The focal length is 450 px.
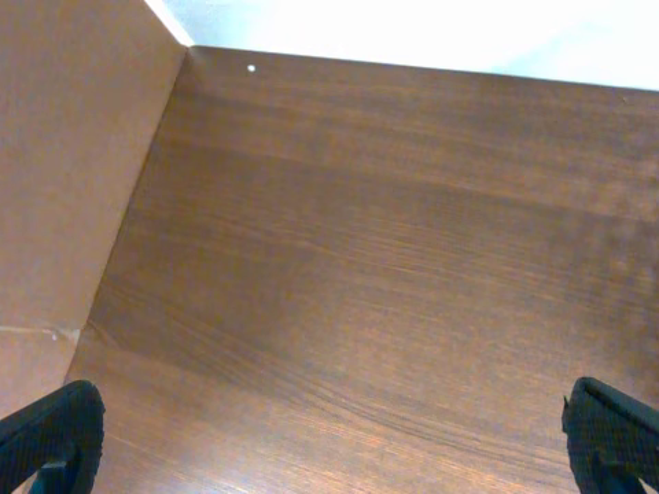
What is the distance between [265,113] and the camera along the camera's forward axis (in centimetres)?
59.1

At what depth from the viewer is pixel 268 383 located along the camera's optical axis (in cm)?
49.8

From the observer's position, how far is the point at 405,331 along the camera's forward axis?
475 mm

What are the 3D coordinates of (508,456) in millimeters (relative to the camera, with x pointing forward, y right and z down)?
(420, 173, 203)

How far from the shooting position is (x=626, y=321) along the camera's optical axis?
423 mm

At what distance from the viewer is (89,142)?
1.753 ft

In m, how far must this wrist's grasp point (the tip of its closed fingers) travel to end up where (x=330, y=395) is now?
0.403

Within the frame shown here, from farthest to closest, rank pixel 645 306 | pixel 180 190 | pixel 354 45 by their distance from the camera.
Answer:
pixel 180 190, pixel 354 45, pixel 645 306

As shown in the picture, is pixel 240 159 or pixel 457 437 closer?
pixel 457 437

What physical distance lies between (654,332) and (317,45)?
501 millimetres

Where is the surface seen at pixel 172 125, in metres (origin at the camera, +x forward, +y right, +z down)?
(0.624, -0.216, -0.167)

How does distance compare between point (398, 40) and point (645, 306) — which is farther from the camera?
point (398, 40)

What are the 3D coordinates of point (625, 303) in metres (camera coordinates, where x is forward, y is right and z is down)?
(0.427, 0.295, 0.057)

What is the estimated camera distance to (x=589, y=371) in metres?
0.420

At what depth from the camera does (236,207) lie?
56.6 centimetres

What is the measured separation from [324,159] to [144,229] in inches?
9.93

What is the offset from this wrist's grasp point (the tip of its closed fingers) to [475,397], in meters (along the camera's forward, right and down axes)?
(0.346, 0.144, 0.118)

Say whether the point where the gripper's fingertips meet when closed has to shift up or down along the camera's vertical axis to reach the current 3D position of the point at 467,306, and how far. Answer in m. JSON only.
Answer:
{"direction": "down", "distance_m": 0.029}

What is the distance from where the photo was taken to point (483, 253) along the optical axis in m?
0.474

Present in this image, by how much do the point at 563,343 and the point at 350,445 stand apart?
0.240 m

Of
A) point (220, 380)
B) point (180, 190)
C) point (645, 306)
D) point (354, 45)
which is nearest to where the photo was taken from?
point (645, 306)

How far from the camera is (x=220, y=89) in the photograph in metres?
0.619

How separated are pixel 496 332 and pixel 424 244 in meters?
0.120

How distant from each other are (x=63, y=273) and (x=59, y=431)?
1.765 ft

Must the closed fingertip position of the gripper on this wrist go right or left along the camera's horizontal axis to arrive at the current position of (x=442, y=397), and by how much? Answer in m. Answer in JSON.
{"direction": "right", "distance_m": 0.112}

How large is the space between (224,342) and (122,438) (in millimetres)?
449

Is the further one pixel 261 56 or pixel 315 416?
pixel 261 56
